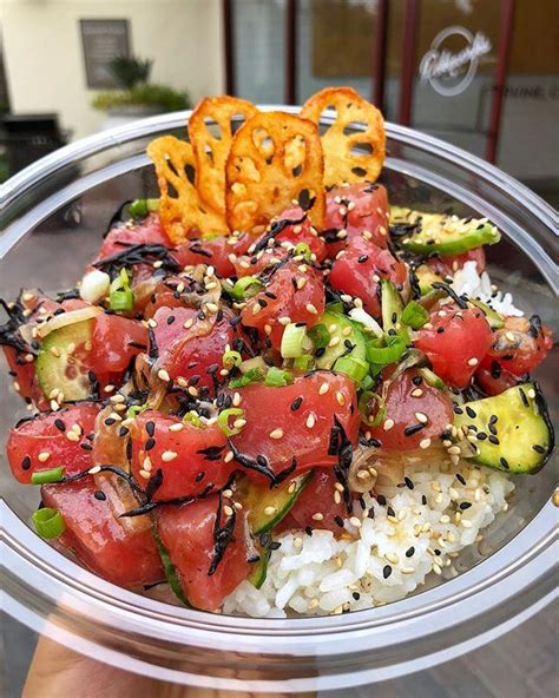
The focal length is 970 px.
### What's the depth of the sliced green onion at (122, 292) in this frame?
31.0 cm.

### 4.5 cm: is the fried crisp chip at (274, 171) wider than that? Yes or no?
No.

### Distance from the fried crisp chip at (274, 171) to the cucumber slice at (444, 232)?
6.7 cm.

